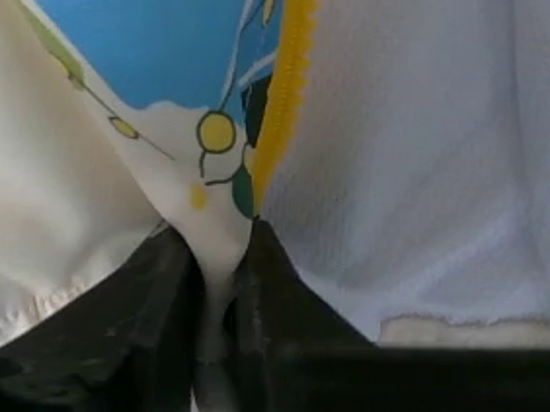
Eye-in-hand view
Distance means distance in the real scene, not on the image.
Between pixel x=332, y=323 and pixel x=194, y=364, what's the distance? Close to 4.6 cm.
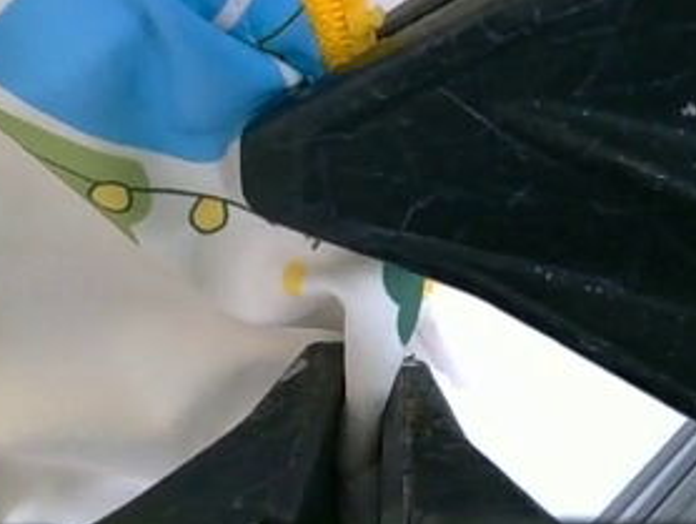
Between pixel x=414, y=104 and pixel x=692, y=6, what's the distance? Close to 2.8 cm.
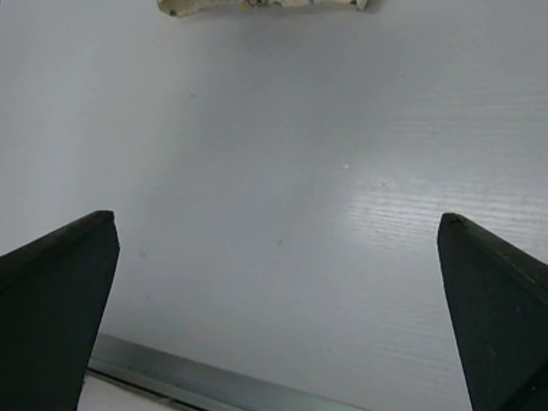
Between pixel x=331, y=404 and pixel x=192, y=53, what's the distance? Close to 34.2 cm.
